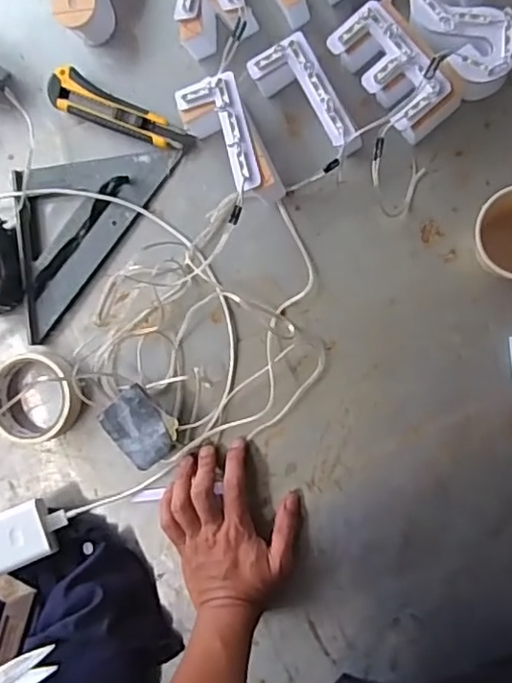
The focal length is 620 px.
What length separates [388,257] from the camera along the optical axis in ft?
1.854

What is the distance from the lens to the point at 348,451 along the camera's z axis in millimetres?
587

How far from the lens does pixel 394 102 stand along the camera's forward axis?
0.540m

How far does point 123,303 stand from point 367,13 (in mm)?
353

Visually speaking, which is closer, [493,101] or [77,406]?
[493,101]

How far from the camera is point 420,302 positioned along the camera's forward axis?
0.561 meters

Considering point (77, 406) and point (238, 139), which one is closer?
point (238, 139)

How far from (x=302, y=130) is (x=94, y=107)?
21.2cm

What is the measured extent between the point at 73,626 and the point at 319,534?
242 millimetres

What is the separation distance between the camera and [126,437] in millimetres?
613

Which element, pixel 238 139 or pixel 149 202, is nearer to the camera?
pixel 238 139

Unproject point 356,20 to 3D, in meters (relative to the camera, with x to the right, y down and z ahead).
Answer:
(0.089, -0.284, 0.532)

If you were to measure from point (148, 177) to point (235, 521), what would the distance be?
1.131ft

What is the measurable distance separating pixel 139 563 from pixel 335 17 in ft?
1.871

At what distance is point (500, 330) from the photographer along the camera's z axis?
55.4 cm

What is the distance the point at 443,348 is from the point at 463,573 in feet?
0.675

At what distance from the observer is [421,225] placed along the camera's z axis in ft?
1.851

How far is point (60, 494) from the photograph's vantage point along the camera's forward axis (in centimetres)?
66.3

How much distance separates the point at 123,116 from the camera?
24.22 inches

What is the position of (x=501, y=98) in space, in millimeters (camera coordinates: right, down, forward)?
(226, -223, 543)

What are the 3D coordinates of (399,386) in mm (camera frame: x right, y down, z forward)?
(134, 41, 568)
